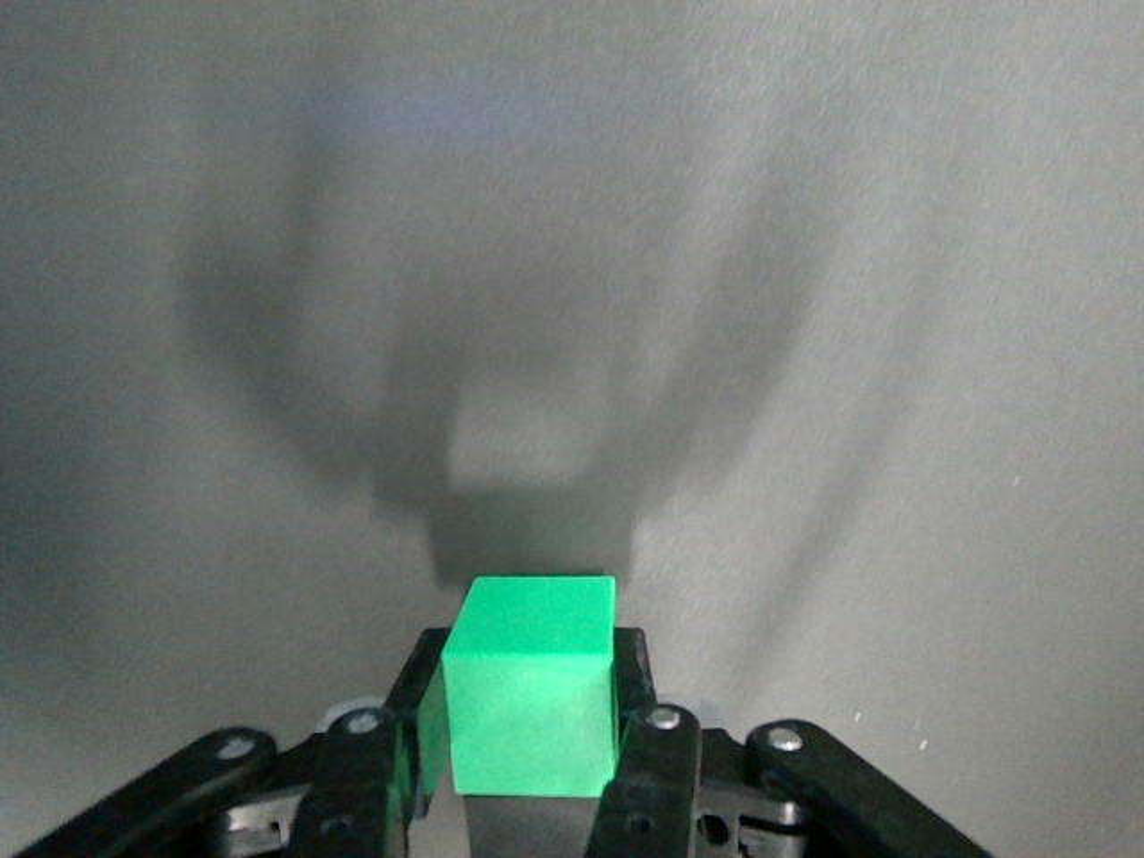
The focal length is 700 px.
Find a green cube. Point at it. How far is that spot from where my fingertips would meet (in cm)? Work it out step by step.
Where the fingertips would meet: at (534, 698), depth ≈ 16.4 cm
Green cube: at (529, 651), depth ≈ 14.0 cm
Forward = object depth - fingertip depth = 14.0 - 16.4 = -2.4 cm
Right of the fingertips ≈ 0.1 cm
Down from the fingertips ≈ -1.9 cm
Straight-line distance = √(forward² + right² + down²) = √((-2.4)² + 0.1² + (-1.9)²) = 3.1 cm
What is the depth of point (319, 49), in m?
0.145
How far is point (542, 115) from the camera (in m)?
0.149
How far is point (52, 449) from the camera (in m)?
0.174
